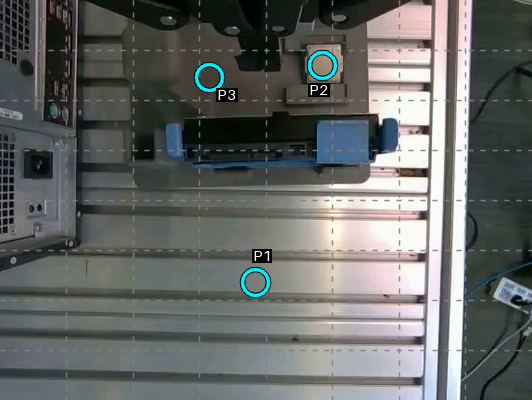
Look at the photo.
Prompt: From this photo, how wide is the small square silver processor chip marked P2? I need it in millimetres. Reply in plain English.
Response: I'd say 37 mm.

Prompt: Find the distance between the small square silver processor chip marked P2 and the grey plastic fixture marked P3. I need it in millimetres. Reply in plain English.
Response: Looks like 103 mm.

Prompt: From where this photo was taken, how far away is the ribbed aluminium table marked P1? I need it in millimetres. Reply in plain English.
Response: The depth is 348 mm.

